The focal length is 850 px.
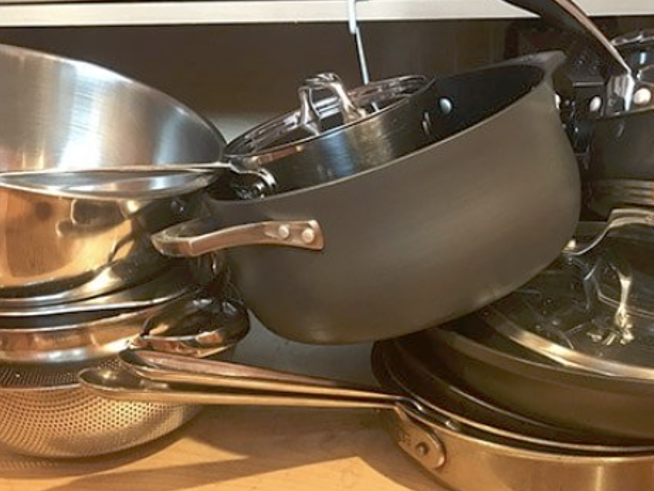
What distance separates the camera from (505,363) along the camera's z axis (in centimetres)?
64

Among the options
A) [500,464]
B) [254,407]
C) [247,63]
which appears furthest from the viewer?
[247,63]

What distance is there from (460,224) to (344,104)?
18 centimetres

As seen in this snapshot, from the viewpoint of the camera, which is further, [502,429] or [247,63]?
[247,63]

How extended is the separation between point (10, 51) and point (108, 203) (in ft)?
0.94

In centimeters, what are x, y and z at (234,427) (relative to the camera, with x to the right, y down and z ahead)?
(-9, 18, 86)

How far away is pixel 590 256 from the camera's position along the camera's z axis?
0.84 m

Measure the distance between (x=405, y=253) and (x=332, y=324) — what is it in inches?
3.4

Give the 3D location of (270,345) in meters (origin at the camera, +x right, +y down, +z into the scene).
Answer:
(-0.07, 0.12, 1.00)

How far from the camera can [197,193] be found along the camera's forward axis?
0.77 meters

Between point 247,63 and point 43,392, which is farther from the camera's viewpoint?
point 247,63

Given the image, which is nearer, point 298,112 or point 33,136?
point 298,112

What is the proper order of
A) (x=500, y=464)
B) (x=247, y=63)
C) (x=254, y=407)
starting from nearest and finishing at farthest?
(x=500, y=464)
(x=254, y=407)
(x=247, y=63)

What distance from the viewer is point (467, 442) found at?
690mm

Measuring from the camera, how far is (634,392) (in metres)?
0.60

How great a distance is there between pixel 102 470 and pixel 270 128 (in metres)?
0.35

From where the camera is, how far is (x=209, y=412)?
0.88 meters

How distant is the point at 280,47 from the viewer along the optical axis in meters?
1.04

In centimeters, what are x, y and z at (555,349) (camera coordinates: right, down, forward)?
(18, 8, 68)

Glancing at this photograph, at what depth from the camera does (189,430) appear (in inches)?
33.6

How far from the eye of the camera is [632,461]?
0.67 meters

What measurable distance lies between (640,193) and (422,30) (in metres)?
0.40

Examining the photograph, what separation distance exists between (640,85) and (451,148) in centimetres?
22
